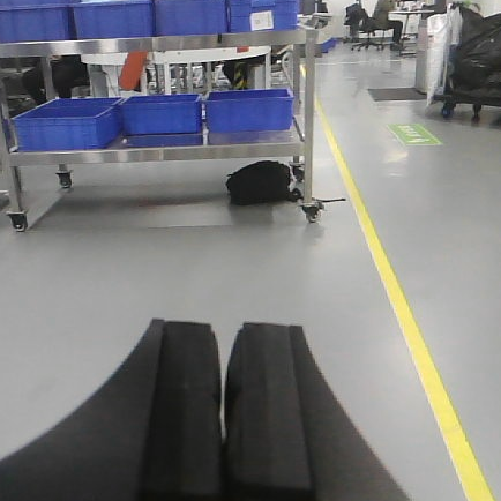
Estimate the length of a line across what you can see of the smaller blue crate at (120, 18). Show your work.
Physical span ≈ 31.9 cm
Edge pixels: (75, 21), (152, 17)
Apparent span = √((152 − 75)² + (21 − 17)²) = 77 px
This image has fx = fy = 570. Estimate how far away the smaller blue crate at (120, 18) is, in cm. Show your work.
Distance from the camera = focal length × physical span / apparent span = 570 × 31.9 / 77 = 236.1 cm
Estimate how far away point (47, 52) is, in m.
2.371
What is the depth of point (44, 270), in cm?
226.7
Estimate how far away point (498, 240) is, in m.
2.369
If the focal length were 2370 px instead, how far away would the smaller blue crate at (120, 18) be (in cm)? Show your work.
Distance from the camera = focal length × physical span / apparent span = 2370 × 31.9 / 77 = 981.9 cm
